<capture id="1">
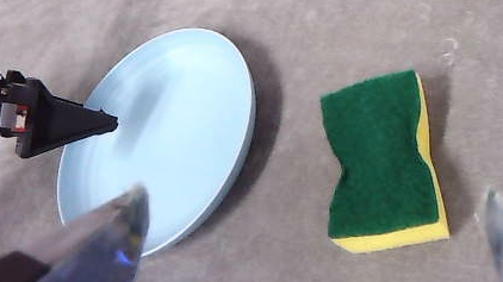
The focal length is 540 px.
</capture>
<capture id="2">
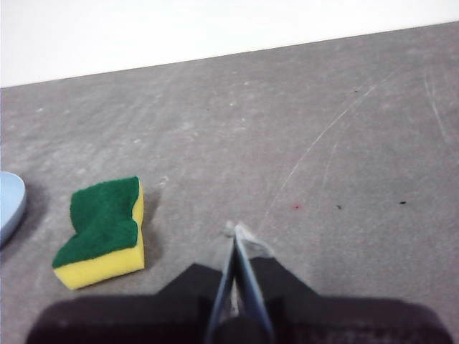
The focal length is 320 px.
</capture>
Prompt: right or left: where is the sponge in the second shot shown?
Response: Left

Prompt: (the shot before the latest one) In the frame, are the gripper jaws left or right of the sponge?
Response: Left

